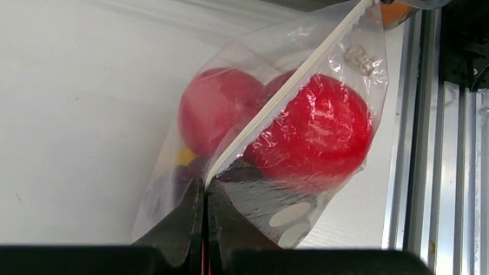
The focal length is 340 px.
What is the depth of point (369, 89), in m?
0.22
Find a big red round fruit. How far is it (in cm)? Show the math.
Pixel: (317, 142)
Opposite edges: (281, 181), (359, 96)
Size in the image = √((359 − 281)² + (181 − 96)²) = 115 px
Actual size ≈ 7.3 cm
Distance = focal length × actual size ÷ size in the image = 340 × 7.3 ÷ 115 = 21.6 cm
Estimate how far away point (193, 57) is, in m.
0.43
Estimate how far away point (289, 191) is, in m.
0.21
